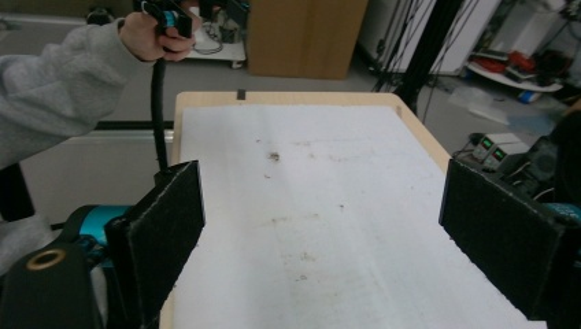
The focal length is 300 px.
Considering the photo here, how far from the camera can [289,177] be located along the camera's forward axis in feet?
1.73

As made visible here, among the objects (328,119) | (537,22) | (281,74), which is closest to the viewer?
(328,119)

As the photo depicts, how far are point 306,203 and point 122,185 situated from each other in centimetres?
107.1

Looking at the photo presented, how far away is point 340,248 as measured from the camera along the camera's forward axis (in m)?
0.43

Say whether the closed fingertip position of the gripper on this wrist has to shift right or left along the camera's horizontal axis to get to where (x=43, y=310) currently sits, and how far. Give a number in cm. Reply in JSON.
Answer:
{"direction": "left", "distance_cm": 4.8}

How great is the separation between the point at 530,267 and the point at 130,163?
1.51 m

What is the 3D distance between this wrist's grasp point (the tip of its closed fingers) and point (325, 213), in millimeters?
375

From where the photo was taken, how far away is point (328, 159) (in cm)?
57.8

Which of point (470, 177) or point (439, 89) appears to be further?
point (439, 89)

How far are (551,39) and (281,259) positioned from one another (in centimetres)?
356.1

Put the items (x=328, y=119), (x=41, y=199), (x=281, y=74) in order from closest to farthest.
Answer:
1. (x=328, y=119)
2. (x=41, y=199)
3. (x=281, y=74)

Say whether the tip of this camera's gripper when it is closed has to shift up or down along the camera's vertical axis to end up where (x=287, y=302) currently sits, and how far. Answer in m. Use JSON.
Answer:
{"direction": "down", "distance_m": 0.163}

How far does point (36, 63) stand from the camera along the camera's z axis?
1.392 ft

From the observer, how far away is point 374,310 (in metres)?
0.37

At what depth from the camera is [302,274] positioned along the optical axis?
1.295 feet

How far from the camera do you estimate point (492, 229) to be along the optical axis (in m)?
0.08

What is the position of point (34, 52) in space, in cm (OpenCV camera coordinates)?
(-160.7, -69.9, 186.1)

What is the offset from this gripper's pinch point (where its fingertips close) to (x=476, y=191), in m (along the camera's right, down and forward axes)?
(0.043, 0.001, -0.030)

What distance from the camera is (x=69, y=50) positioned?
1.376 feet

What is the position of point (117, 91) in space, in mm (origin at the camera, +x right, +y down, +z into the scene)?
(-273, -115, 466)

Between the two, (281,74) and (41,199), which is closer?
(41,199)

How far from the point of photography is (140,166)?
1349 millimetres

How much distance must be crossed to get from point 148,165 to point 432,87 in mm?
2160

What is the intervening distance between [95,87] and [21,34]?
2.30 m

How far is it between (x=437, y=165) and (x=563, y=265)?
0.61m

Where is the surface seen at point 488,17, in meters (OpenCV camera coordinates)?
(1.459, -1.083, 2.179)

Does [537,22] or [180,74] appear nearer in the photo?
[180,74]
